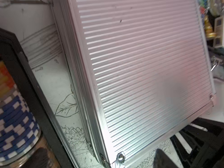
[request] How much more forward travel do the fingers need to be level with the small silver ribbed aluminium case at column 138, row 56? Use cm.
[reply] 10.2
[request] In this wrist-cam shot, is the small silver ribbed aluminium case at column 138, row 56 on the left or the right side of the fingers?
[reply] right
